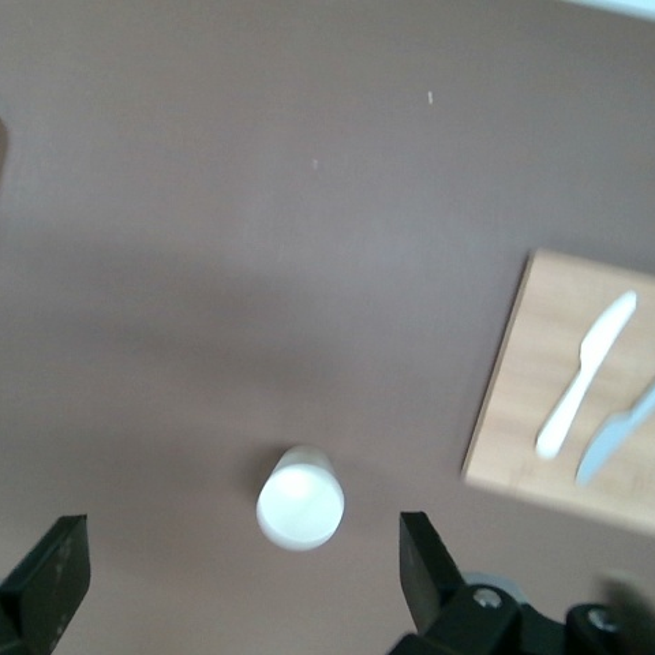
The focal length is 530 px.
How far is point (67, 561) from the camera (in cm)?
13.4
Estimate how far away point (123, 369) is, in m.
0.56
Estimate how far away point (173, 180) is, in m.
0.54
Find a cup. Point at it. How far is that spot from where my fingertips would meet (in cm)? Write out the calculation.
Where the fingertips would meet: pixel (244, 521), depth ≈ 16.4 cm
Cup: pixel (302, 501), depth ≈ 48.9 cm
Ahead = object depth − fingertip depth = 48.9 − 16.4 = 32.5 cm
Right of the fingertips ≈ 3.2 cm
Down from the fingertips ≈ 10.0 cm
Total distance = √(ahead² + right² + down²) = √(32.5² + 3.2² + 10.0²) = 34.2 cm
